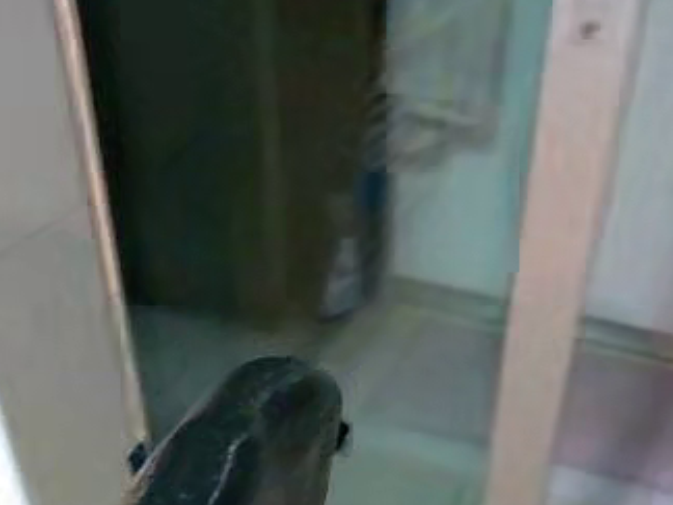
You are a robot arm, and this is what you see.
Question: Which is further into the scene, the spot at pixel (588, 88) or the spot at pixel (48, 177)?
1. the spot at pixel (588, 88)
2. the spot at pixel (48, 177)
Answer: 2

Question: How far off is the pale metal frame post @ (568, 235) from whoever took this picture?
1. 137.6 cm
2. 87.5 cm
3. 55.7 cm
Answer: 3

Question: Quick one: depth of the spot at pixel (123, 223)?
1. 75.2 cm
2. 49.2 cm
3. 32.2 cm
Answer: 1

